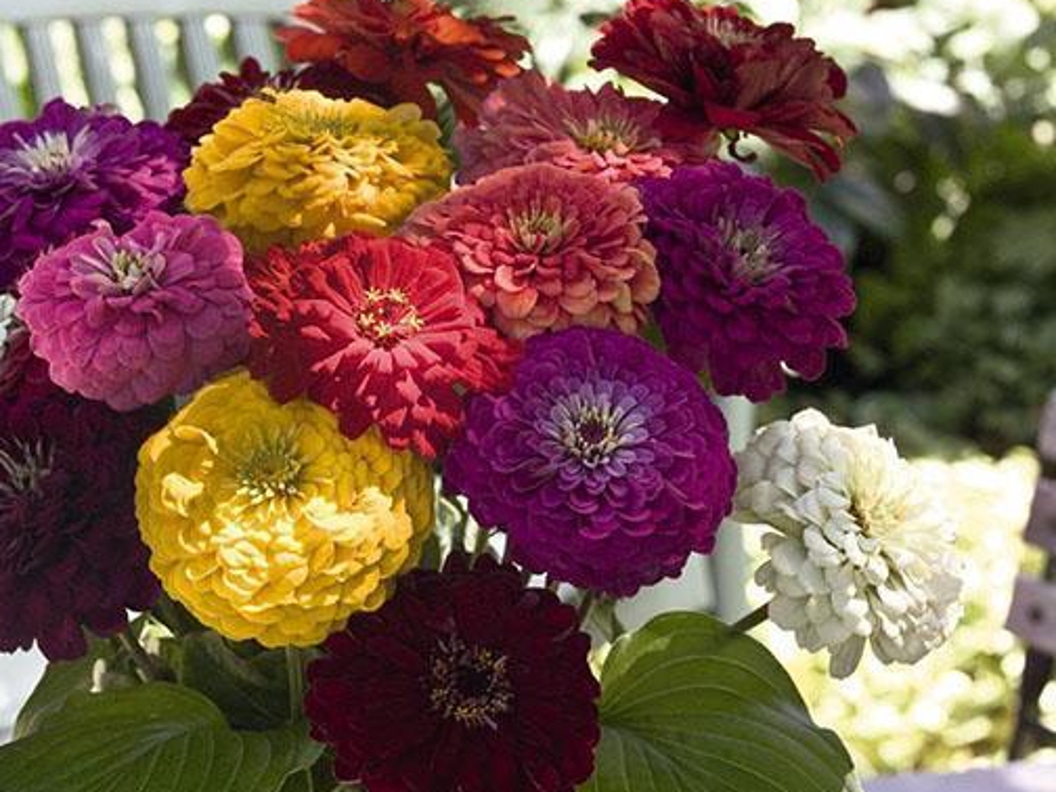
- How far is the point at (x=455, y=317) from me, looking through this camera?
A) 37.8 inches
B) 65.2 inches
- A) 37.8 inches
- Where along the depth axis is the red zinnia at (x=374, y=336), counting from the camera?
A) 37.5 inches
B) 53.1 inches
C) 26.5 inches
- A) 37.5 inches
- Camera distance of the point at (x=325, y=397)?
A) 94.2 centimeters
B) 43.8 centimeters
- A) 94.2 centimeters
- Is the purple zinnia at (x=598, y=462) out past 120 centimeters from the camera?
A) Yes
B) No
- B) No
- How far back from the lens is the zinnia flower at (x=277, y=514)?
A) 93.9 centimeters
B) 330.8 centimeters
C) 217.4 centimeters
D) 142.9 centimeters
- A) 93.9 centimeters
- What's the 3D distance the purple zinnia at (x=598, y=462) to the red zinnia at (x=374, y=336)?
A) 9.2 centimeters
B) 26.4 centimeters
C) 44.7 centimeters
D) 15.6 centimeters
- A) 9.2 centimeters
